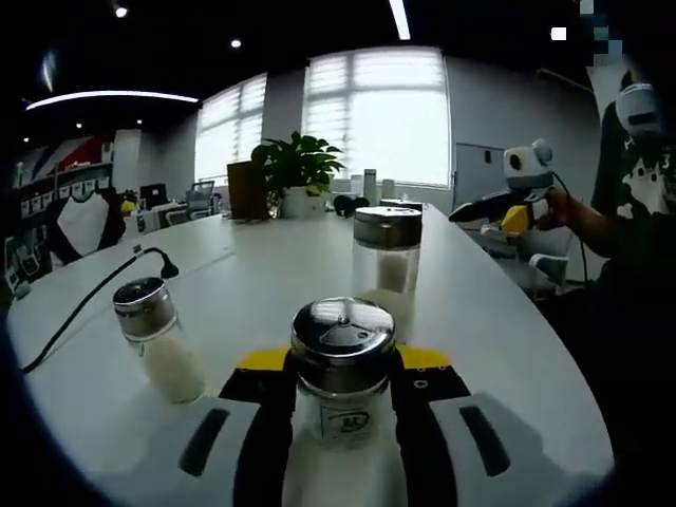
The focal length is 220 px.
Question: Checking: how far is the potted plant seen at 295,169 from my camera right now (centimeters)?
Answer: Roughly 81.9 centimeters.

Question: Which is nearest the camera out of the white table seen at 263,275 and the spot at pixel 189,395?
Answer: The spot at pixel 189,395.

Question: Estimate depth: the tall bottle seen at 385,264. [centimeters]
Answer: Roughly 15.3 centimeters.

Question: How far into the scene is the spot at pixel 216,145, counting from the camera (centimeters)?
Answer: Roughly 287.4 centimeters.

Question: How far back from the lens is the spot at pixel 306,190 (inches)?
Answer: Roughly 33.1 inches.

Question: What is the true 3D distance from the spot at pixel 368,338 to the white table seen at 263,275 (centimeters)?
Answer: Roughly 29.4 centimeters.

